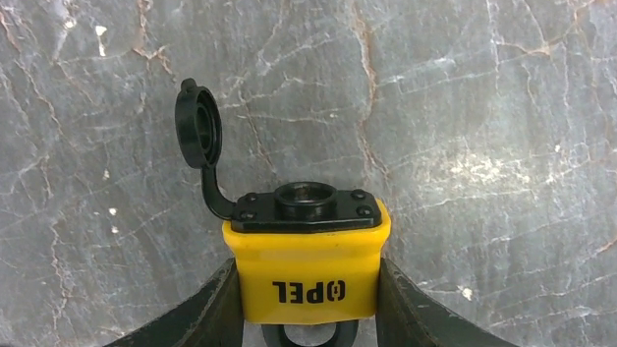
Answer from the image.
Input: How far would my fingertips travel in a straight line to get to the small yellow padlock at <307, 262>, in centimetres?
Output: 2.5
